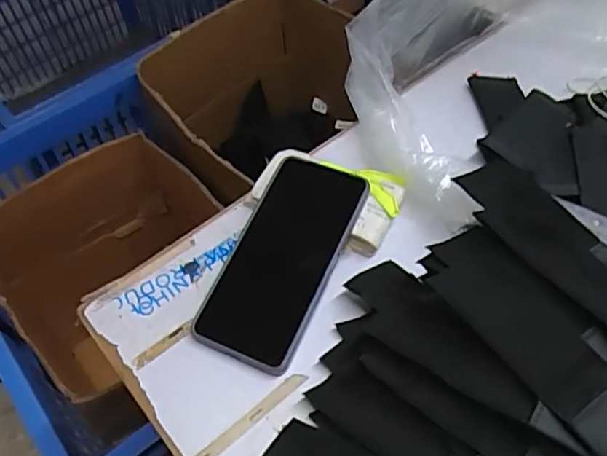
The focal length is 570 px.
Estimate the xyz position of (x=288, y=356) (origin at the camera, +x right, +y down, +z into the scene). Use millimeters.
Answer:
(-10, 89, 394)

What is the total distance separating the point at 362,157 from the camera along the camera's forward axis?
1.682 ft

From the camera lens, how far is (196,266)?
1.473 ft

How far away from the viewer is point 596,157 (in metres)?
0.474

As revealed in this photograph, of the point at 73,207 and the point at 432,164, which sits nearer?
the point at 432,164

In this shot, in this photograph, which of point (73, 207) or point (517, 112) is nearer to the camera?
point (517, 112)

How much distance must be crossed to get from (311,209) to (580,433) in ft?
0.776

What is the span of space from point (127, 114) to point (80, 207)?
0.620 ft

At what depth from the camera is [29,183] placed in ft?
3.144

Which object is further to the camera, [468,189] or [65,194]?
[65,194]

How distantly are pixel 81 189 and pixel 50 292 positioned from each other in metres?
0.215

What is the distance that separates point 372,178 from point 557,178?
0.495ft

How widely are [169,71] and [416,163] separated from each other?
794mm

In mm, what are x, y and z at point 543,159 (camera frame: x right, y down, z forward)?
(200, -57, 473)

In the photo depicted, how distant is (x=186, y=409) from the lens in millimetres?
386

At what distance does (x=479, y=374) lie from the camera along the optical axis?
1.067 ft

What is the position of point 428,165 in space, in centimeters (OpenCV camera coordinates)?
(9.8, -4.9, 44.7)

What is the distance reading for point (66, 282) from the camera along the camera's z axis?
1.077 m

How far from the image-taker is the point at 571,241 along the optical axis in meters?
0.362

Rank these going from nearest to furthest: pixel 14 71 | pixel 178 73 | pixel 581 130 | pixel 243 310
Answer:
pixel 243 310
pixel 581 130
pixel 178 73
pixel 14 71

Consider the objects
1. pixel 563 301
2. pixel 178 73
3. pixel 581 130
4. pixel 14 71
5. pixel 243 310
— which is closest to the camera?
pixel 563 301

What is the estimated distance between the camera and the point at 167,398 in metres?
0.391

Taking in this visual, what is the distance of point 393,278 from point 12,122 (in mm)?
823
